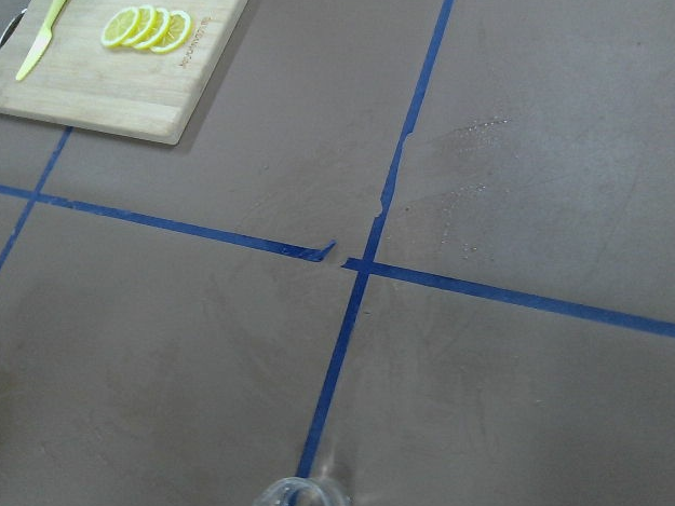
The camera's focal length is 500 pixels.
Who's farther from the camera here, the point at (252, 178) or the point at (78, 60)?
point at (78, 60)
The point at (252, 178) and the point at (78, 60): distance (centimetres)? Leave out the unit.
29.7
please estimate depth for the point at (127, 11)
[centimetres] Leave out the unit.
58.8
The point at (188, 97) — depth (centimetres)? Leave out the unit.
52.3
